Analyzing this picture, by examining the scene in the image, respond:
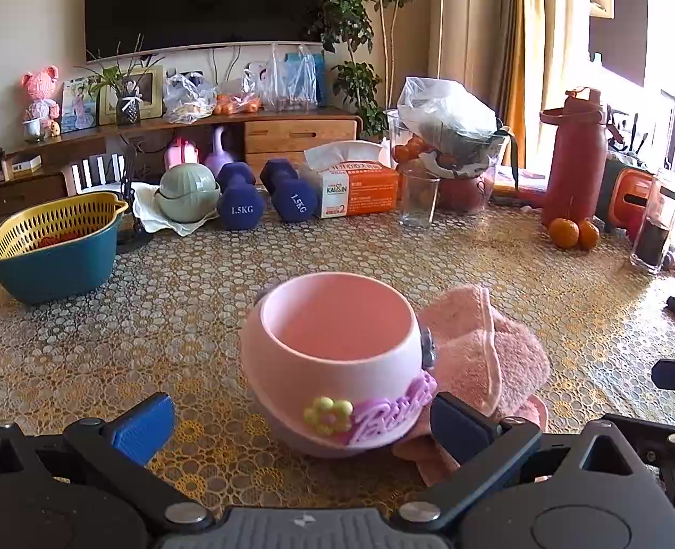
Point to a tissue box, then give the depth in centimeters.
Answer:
(354, 185), 56.0 centimeters

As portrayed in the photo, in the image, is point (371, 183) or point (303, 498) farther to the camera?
point (371, 183)

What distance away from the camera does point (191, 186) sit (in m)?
0.50

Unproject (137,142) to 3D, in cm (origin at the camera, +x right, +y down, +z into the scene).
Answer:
(-90.2, -62.5, 159.7)

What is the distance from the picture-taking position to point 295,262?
45.6 cm

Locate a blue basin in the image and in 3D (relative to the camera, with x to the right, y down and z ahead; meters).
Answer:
(58,259), at (-0.268, -0.019, 0.316)

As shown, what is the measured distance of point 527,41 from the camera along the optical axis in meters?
1.33

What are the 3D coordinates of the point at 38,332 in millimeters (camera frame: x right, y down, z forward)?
(-293, 53, 308)

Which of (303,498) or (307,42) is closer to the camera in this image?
(303,498)

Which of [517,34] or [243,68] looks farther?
[243,68]

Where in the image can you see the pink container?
(333, 365)

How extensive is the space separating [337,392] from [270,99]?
68.36 inches

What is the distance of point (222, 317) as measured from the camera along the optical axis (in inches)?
13.99

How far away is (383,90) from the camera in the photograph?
1.76m

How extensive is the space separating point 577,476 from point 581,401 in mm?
281

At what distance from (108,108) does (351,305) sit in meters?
1.86

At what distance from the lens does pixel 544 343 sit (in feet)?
1.15

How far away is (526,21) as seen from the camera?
1.28 meters

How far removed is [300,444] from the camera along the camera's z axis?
0.19 m

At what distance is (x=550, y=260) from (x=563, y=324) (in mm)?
169
